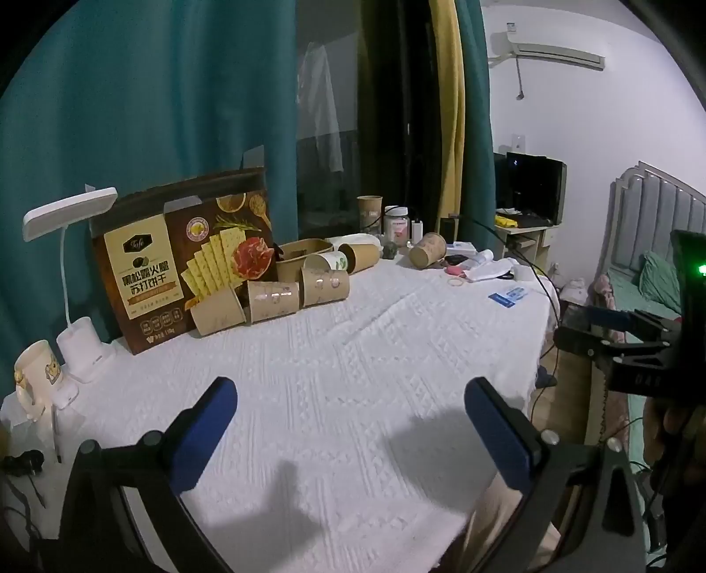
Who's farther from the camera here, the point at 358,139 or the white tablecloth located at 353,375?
The point at 358,139

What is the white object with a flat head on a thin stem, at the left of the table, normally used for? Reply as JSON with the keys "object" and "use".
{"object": "desk lamp", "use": "lighting up a work or reading area"}

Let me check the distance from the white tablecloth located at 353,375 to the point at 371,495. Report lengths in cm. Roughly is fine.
Roughly 16 cm

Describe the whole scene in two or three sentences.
A table with a white textured cloth fills most of the view, with a large brown food box, paper cups, a lamp and other small items around its edges. Teal and yellow curtains hang by a dark window behind it. On the right are a monitor on a desk, a bed with a grey headboard, and another gripper-like device being held by a hand.

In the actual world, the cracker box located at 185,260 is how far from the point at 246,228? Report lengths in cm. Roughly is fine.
Roughly 13 cm

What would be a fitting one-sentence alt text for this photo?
A gripper reaches over a cloth-covered table with a cluster of household items along its far edge, in a curtained bedroom.

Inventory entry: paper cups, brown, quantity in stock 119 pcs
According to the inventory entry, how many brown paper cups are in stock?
119 pcs

